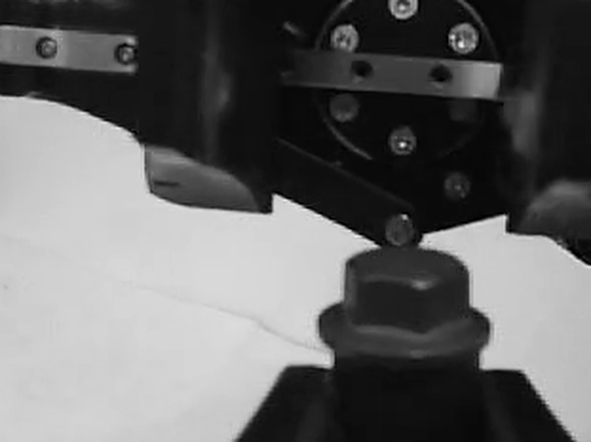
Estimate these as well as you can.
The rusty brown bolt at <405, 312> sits 0.105 m from the camera.
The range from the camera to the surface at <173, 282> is 0.858 m.
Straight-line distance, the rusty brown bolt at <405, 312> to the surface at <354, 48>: 0.086 m.
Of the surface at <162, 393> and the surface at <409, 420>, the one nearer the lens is the surface at <409, 420>.
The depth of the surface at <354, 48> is 0.179 m.
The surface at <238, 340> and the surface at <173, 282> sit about 0.087 m from each other.
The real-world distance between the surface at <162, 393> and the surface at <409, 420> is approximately 0.618 m.
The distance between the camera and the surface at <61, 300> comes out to 0.804 m.
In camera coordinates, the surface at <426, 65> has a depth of 0.175 m.
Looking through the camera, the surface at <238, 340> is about 0.817 m away.
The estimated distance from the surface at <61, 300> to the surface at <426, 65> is 0.672 m.
